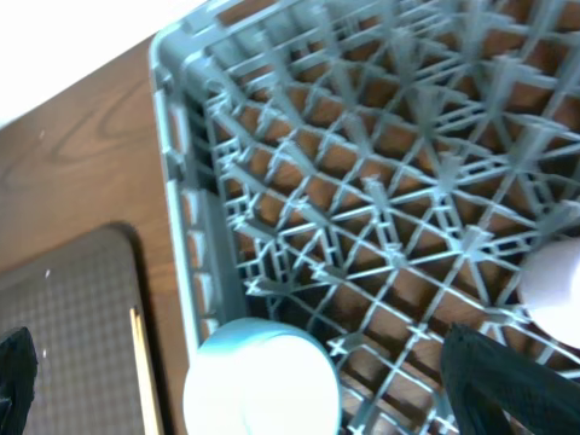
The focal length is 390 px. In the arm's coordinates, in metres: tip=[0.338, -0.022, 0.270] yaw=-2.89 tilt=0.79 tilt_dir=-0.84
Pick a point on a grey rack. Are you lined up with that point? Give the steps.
Grey rack: at (460, 96)
Going straight down, the gripper lands at: (378, 331)
Gap right in the image ≈ 0.085 m
Gap up in the image ≈ 0.194 m
Image right, in the arm's axes = (cos(yaw), sin(yaw)) = (cos(-2.89), sin(-2.89)) = (-0.969, -0.249)
Image up, in the arm's axes = (-sin(yaw), cos(yaw)) = (0.249, -0.969)
Move = gap right · image right + gap up · image up = 0.085 · (-0.969, -0.249) + 0.194 · (0.249, -0.969) = (-0.034, -0.209) m
Target = tip + move = (0.338, -0.022) + (-0.034, -0.209) = (0.304, -0.231) m
Distance to move = √((-0.034)² + (-0.209)²) = 0.212 m
Lined up (within 0.02 m)? 0.212 ≥ 0.02, so no
